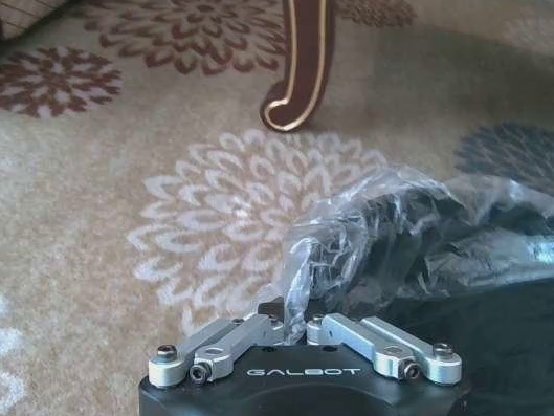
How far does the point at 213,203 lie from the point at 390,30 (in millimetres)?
744

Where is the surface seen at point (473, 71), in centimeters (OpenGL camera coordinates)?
(45.3, 31.4, -95.8)

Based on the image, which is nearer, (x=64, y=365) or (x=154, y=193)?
(x=64, y=365)

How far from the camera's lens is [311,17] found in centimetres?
55.3

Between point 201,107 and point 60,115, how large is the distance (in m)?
0.221

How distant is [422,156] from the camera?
0.707 m

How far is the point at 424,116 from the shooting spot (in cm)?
79.3

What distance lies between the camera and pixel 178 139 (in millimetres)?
637

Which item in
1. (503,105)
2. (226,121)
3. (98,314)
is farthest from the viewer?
(503,105)

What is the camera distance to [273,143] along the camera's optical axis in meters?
0.667

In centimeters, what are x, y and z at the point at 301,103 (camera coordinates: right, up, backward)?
(3.7, 16.3, -64.5)

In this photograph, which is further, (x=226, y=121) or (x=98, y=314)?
(x=226, y=121)

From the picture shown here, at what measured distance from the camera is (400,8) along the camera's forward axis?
1.143m

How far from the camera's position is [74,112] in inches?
25.26

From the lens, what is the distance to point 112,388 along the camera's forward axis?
38.3 centimetres

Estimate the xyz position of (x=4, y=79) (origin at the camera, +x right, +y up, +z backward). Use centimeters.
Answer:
(-45.0, 21.3, -66.9)

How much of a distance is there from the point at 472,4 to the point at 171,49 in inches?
38.06

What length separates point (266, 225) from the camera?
0.549 m

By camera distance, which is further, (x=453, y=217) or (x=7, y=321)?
(x=7, y=321)

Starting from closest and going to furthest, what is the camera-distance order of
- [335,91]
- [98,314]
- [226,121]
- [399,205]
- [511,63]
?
[399,205]
[98,314]
[226,121]
[335,91]
[511,63]

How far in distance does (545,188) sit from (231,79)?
588mm

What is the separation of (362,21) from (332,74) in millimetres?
301

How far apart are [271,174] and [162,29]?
464 mm
